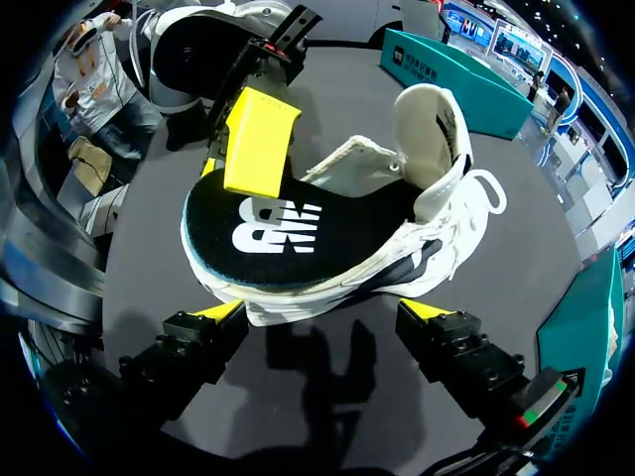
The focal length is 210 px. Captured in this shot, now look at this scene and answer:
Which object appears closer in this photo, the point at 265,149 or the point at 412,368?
the point at 265,149

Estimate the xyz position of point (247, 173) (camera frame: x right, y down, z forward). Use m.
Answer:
(-0.028, -0.021, 0.074)

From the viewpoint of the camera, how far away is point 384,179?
0.496 feet

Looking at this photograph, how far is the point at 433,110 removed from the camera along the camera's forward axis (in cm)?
8.1

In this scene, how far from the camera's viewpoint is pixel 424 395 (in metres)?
0.140

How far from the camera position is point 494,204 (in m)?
0.251

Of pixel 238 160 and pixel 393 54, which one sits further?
pixel 393 54

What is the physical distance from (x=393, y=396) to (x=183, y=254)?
26.9cm

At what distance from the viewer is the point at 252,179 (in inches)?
2.97

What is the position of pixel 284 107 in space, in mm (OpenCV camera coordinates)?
(-16, -53, 80)

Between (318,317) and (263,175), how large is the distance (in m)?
0.147

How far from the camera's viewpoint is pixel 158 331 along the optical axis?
0.160 metres

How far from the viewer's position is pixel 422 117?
9.0 cm

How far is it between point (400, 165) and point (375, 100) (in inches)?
12.80

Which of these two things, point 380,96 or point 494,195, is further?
point 380,96

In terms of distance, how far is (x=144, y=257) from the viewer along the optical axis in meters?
0.199

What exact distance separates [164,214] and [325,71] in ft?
1.658

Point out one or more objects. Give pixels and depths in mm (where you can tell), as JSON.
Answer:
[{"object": "shoe", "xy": [397, 269]}, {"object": "tongue", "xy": [429, 119], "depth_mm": 87}]
